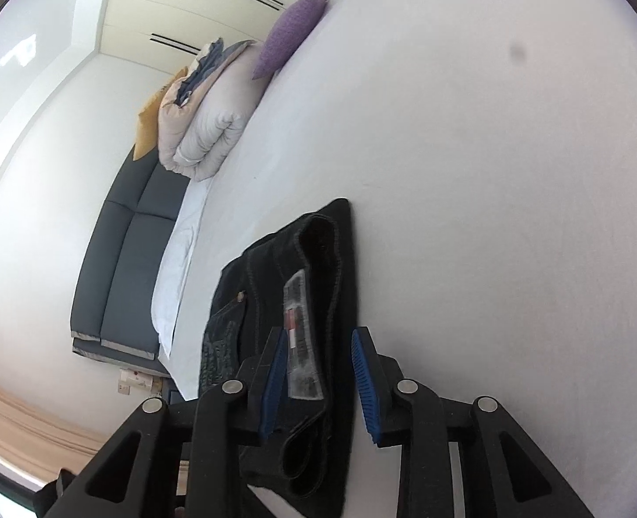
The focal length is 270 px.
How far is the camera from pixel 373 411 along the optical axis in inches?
2.79

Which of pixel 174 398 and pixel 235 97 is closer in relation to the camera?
pixel 235 97

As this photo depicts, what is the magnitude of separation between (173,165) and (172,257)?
1.491ft

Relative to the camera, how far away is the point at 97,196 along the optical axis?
1329 mm

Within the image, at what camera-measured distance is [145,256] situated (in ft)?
4.479

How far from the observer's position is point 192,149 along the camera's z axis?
3.266 feet

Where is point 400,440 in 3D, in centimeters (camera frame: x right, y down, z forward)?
(2.4, 5.2, 6.4)

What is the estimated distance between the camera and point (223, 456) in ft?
0.157

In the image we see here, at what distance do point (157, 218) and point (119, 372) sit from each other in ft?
3.234

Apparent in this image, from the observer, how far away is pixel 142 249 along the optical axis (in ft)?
4.481

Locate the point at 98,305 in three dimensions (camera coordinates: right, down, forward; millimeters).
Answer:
(-1244, 241, 1151)

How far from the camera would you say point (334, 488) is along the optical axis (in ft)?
0.393

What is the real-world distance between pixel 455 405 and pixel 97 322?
5.541 feet

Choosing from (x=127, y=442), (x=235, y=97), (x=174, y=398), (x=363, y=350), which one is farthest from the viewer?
(x=174, y=398)

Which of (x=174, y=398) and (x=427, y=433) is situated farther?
(x=174, y=398)

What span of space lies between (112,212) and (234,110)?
1109 mm

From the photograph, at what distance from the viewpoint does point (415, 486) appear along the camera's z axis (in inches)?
1.61

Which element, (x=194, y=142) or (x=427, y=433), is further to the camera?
(x=194, y=142)

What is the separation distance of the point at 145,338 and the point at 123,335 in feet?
0.453

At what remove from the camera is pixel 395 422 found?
66 millimetres

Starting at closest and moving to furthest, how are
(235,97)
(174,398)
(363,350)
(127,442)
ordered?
1. (127,442)
2. (363,350)
3. (235,97)
4. (174,398)

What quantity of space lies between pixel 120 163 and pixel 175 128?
101.0cm

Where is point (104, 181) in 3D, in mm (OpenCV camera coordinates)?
(-1447, -544, 1366)
